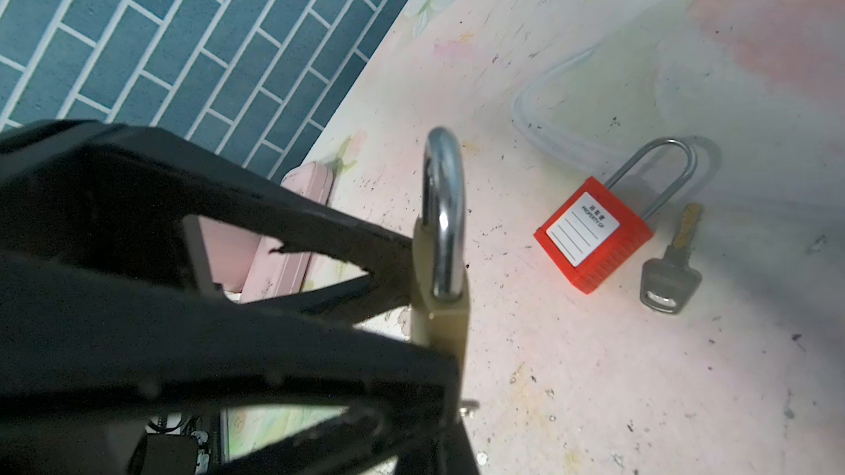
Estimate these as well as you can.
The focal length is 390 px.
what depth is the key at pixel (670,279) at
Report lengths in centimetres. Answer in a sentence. Relative to the camera, the key at pixel (670,279) sits at a depth of 18.5 centimetres.
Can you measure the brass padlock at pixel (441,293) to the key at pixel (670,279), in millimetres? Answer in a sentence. The vector from the brass padlock at pixel (441,293) to the key at pixel (670,279) has a length of 162 millimetres.
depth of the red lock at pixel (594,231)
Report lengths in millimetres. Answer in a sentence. The z-distance from the camera to the red lock at pixel (594,231) is 200 millimetres.
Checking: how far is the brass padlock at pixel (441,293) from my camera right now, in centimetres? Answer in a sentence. The brass padlock at pixel (441,293) sits 7.0 centimetres from the camera.
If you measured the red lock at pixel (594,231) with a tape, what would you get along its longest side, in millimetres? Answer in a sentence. The longest visible dimension of the red lock at pixel (594,231) is 92 millimetres.
